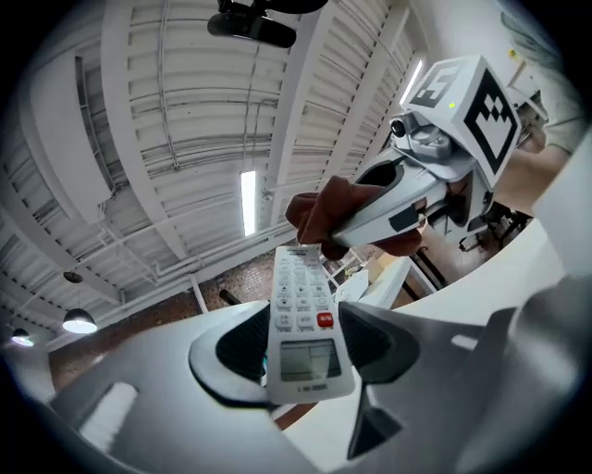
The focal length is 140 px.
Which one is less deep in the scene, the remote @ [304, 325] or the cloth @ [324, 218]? The remote
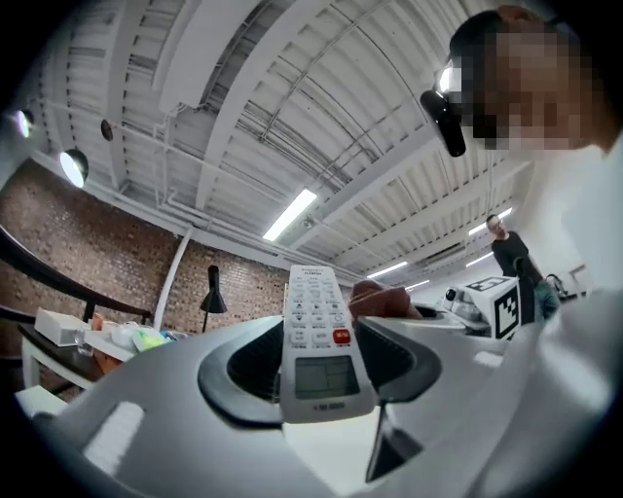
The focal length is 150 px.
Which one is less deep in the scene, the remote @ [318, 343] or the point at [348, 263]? The remote @ [318, 343]
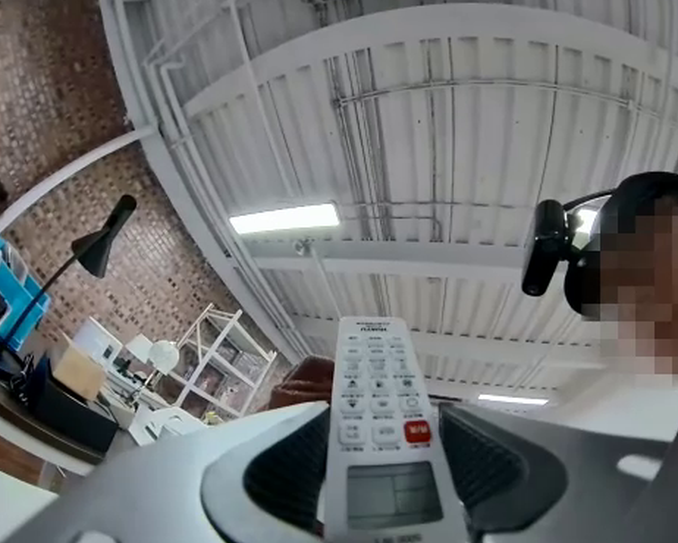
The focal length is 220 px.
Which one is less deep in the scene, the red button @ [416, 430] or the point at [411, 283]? The red button @ [416, 430]
